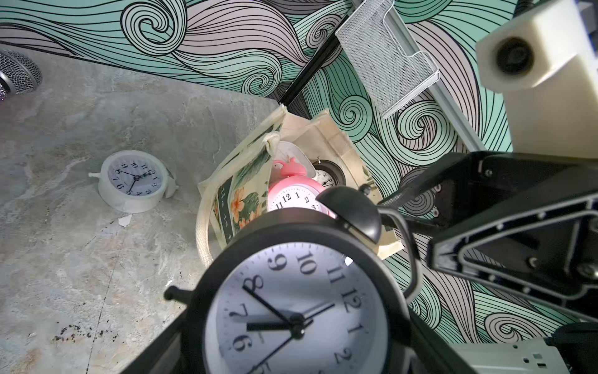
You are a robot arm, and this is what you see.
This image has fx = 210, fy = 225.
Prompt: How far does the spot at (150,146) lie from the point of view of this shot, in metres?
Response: 0.400 m

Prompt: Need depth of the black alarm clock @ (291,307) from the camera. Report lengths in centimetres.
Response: 7.6 cm

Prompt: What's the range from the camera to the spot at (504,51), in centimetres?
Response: 12.1 cm

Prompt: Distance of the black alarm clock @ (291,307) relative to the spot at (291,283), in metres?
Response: 0.009 m

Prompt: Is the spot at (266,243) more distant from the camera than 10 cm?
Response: no

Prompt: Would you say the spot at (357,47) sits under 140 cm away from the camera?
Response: yes

